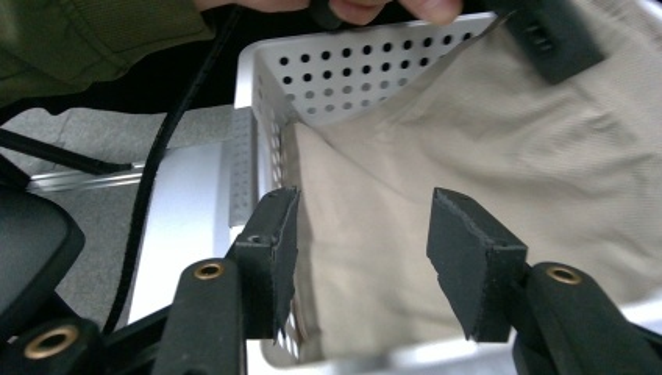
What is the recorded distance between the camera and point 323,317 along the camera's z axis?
19.8 centimetres

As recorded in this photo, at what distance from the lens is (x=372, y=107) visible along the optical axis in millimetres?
280

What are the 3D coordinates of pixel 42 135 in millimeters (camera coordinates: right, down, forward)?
(-1096, -198, 1283)

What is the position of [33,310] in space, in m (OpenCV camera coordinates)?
(-0.162, 0.067, 0.184)

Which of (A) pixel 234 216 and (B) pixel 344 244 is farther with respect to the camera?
(B) pixel 344 244

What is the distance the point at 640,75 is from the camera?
14.0 centimetres

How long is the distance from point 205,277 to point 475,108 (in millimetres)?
174

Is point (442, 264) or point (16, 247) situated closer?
point (442, 264)

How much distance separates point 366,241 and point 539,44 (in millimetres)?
142

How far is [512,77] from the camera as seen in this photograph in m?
0.171

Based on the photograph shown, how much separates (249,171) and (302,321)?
0.310ft

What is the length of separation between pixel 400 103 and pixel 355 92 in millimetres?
37

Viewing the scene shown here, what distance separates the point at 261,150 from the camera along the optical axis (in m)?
0.196

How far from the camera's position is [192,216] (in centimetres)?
25.6

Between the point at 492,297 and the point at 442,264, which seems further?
the point at 442,264

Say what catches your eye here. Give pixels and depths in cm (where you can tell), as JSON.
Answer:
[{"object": "perforated wall", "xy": [352, 71], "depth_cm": 25.2}, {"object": "cloth", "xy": [483, 157]}]

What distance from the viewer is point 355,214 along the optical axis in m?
0.234

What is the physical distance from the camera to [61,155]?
1.053m
